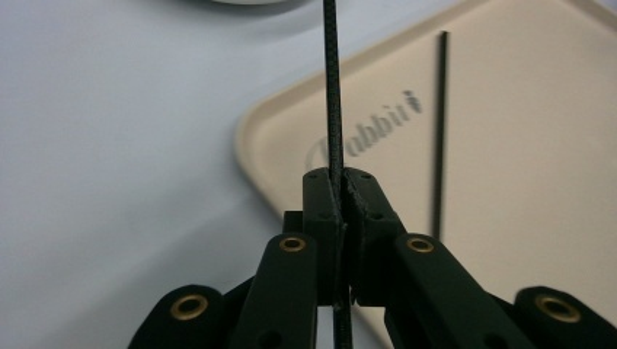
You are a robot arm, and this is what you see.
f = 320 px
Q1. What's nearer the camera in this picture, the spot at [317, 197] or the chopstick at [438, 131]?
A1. The spot at [317, 197].

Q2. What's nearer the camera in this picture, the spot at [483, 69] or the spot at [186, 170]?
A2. The spot at [186, 170].

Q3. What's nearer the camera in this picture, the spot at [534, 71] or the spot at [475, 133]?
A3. The spot at [475, 133].

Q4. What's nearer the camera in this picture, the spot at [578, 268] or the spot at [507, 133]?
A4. The spot at [578, 268].

